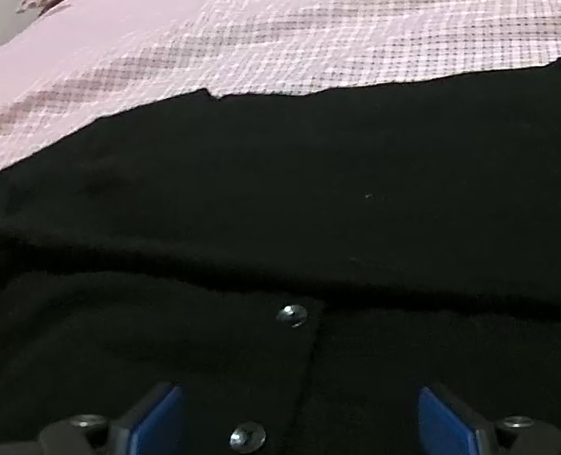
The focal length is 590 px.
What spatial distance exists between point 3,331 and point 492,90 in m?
0.302

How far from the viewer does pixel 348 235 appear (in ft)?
0.836

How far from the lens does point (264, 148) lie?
34.4 cm

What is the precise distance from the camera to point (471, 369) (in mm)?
188

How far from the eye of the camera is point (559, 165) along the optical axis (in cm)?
26.0

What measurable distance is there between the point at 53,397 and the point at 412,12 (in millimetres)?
402

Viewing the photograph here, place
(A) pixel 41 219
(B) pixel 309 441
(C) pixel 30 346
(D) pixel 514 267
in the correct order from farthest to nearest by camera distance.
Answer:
(A) pixel 41 219 > (C) pixel 30 346 > (D) pixel 514 267 > (B) pixel 309 441

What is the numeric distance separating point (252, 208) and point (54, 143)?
213mm

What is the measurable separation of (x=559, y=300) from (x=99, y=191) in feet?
0.839

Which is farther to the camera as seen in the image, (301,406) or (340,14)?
(340,14)

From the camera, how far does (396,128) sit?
32.6 centimetres

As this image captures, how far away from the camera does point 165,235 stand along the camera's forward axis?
28.8 centimetres

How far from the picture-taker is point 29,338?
0.876 feet

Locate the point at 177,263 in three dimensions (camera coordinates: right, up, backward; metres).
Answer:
(-0.046, -0.015, -0.261)

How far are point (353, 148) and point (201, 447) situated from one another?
18.4 centimetres

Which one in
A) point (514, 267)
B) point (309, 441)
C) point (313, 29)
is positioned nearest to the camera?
point (309, 441)

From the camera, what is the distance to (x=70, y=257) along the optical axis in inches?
11.42

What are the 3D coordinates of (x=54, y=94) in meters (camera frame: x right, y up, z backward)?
(-0.210, 0.125, -0.519)

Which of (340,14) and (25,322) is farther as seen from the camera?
(340,14)

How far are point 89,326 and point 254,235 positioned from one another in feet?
0.280

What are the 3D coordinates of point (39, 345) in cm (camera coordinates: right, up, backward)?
(-11.3, -5.4, -26.0)

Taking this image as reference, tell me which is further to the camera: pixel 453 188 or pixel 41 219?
pixel 41 219

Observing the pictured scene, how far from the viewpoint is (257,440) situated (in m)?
0.189
